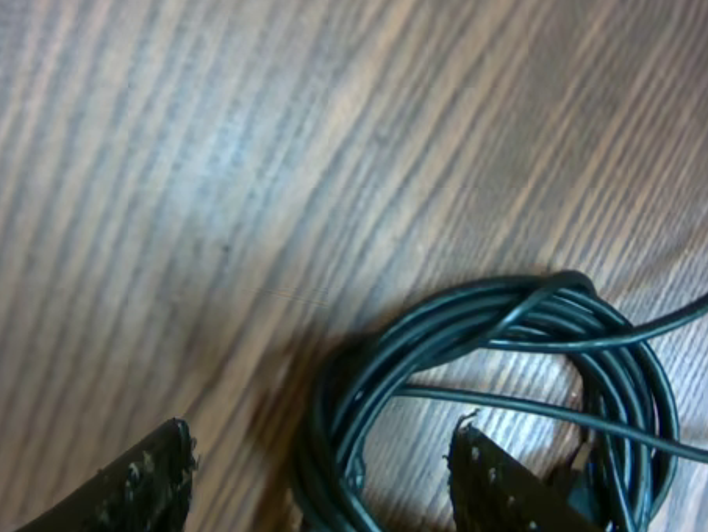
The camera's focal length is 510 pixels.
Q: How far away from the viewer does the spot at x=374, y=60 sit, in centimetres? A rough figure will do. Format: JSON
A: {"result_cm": 16}
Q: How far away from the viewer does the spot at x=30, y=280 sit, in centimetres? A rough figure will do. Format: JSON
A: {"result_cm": 14}
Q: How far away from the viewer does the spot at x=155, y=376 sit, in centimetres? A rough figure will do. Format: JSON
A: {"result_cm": 15}
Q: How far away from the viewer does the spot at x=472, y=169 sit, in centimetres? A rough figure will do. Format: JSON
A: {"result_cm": 16}
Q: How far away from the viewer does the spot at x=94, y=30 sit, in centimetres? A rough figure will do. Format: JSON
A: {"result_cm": 15}
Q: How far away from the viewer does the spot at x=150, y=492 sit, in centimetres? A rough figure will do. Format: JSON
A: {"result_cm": 7}
